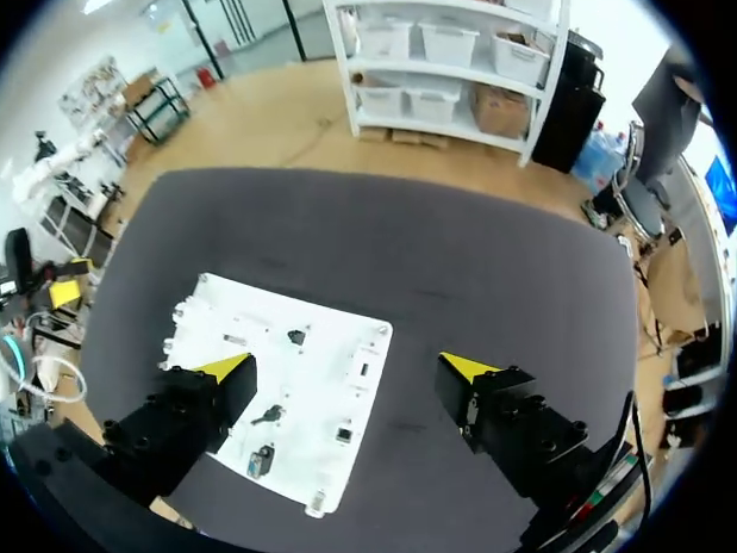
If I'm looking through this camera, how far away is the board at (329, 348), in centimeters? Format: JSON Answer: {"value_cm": 28.1}
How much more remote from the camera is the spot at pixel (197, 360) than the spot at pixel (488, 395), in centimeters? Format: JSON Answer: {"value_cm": 21.3}
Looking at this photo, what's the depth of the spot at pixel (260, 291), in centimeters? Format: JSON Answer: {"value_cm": 31.7}
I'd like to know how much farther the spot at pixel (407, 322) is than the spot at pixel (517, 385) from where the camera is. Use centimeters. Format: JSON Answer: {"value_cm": 22.4}
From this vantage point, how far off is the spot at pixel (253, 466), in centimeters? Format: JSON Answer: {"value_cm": 18.5}
